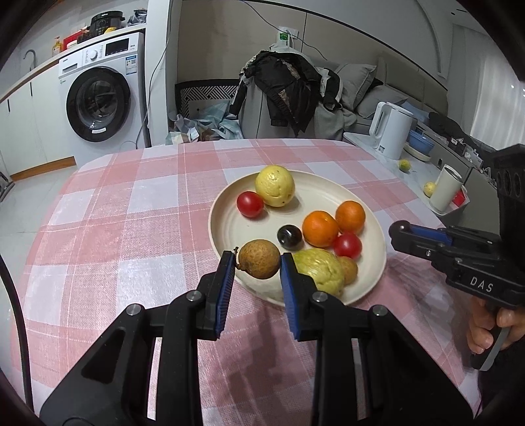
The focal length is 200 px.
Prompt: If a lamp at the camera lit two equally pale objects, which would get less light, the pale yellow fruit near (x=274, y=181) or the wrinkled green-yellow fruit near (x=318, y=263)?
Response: The pale yellow fruit

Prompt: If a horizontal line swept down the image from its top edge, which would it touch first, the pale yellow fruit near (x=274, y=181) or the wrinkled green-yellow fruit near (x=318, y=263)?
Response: The pale yellow fruit

